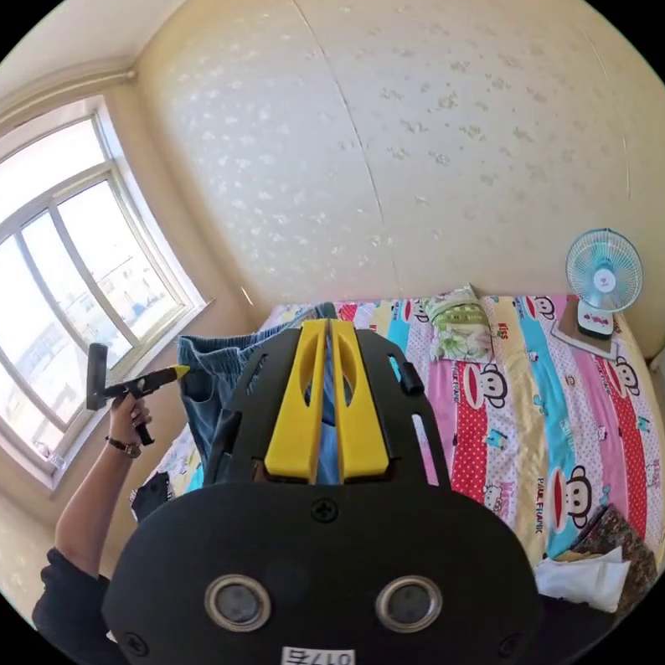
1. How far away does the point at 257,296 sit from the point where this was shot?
Approx. 187.9 cm
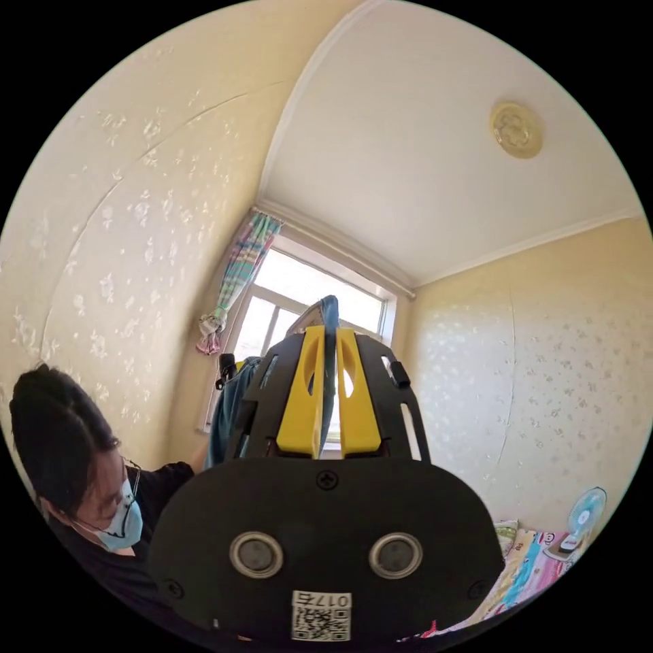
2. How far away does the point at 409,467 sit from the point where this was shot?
Approx. 4.5 cm
